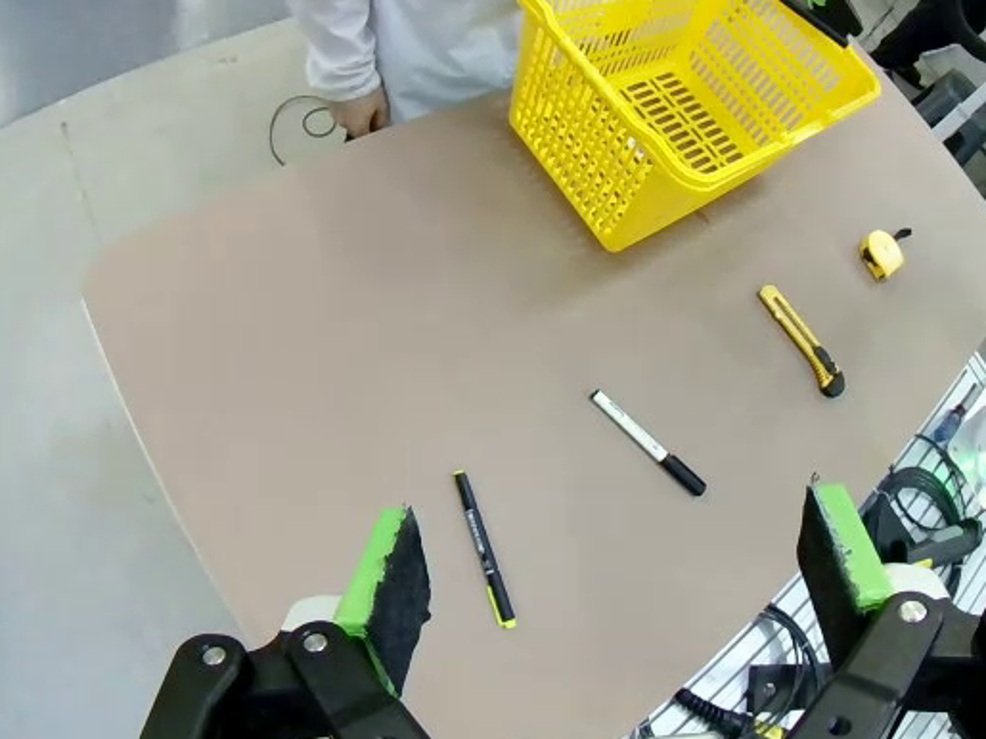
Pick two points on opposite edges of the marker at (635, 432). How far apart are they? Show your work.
Actual span ≈ 13.9 cm
Endpoints: (592, 393), (703, 493)
Span in the image = √((703 − 592)² + (493 − 393)²) = 149 px
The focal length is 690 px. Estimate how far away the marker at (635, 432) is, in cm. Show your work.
Distance = focal length × actual span ÷ span in the image = 690 × 13.9 ÷ 149 = 64.4 cm
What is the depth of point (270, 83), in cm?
169.3
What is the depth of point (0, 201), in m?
1.301
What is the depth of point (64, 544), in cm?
108.9
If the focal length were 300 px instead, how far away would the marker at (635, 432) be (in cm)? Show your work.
Distance = focal length × actual span ÷ span in the image = 300 × 13.9 ÷ 149 = 28.0 cm
